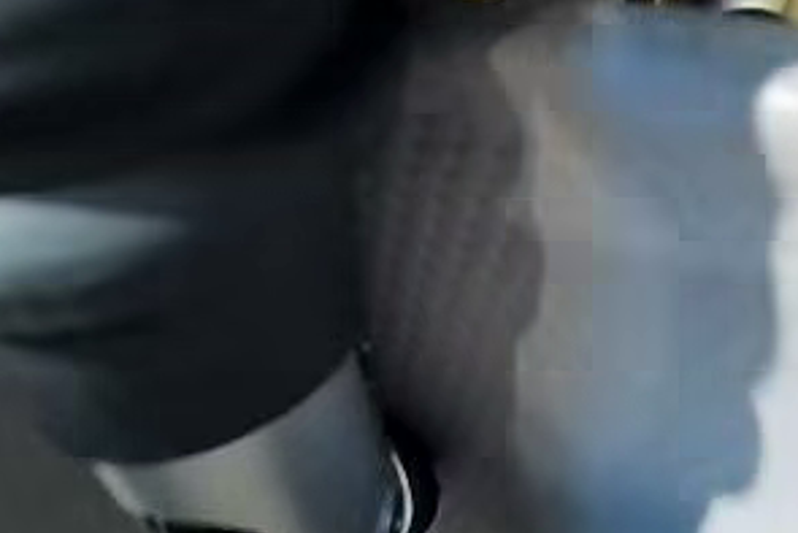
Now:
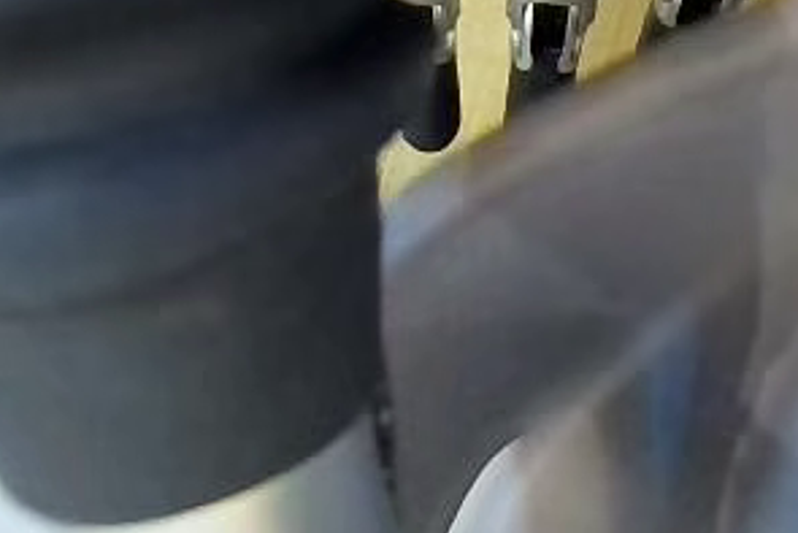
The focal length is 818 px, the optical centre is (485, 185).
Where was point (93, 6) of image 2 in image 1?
on the gripper
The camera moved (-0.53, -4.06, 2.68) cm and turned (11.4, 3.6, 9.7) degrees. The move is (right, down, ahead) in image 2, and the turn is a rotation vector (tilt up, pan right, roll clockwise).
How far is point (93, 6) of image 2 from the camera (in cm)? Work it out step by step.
In image 1: it moves with the camera, so can't triangulate
Estimated depth ≈ 4.6 cm
